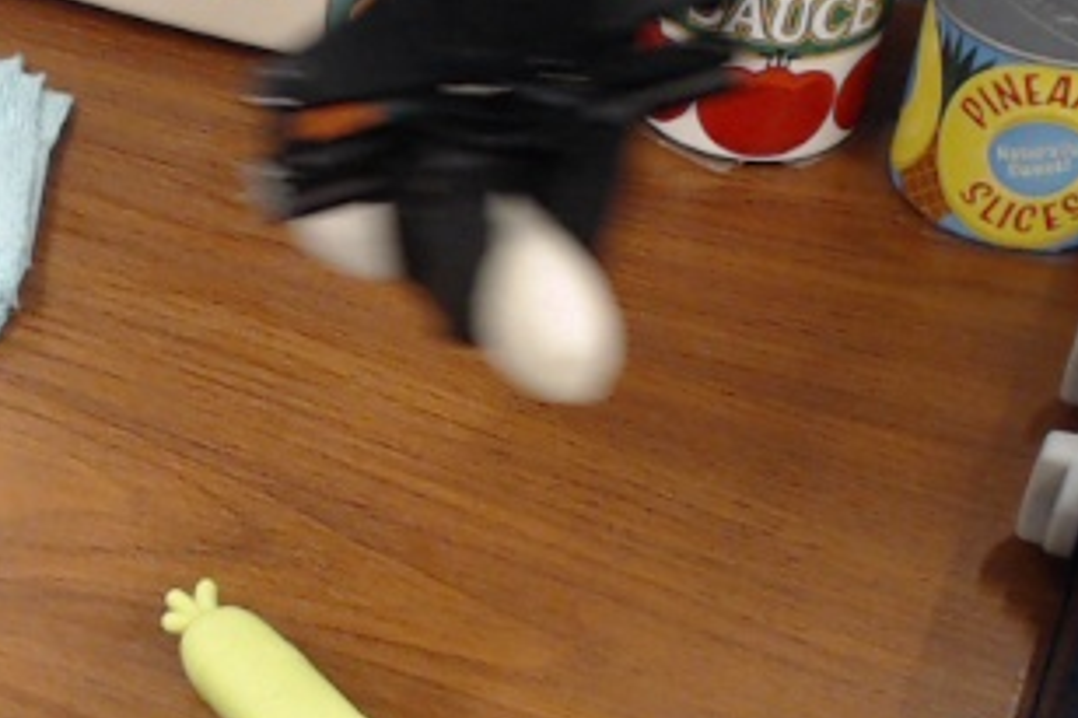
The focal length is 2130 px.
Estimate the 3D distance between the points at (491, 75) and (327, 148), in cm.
3.3
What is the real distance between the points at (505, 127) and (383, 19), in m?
0.032
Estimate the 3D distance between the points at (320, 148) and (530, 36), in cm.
4.3
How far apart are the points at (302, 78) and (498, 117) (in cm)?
4.3
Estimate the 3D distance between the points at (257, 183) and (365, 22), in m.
0.035
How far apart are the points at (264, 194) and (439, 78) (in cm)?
3.8
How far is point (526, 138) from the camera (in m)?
0.404
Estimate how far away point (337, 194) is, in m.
0.393
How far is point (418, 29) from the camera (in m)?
0.386
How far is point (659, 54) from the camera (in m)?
0.410
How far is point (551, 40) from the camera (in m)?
0.381
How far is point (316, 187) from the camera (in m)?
0.390
